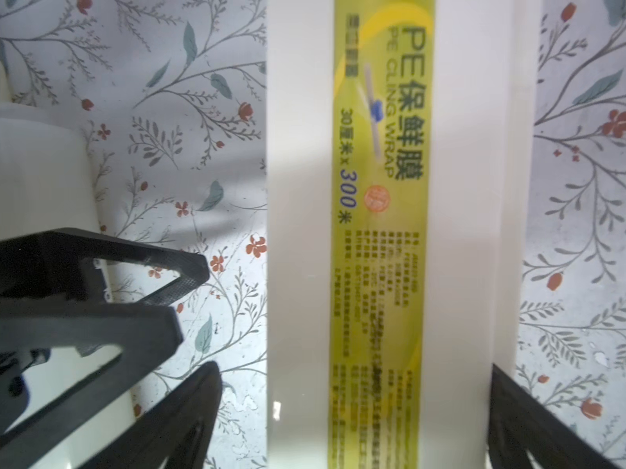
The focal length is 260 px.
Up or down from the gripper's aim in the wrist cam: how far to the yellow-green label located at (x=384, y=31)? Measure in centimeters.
up by 10.2
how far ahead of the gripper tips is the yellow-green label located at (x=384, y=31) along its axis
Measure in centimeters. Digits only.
3.2
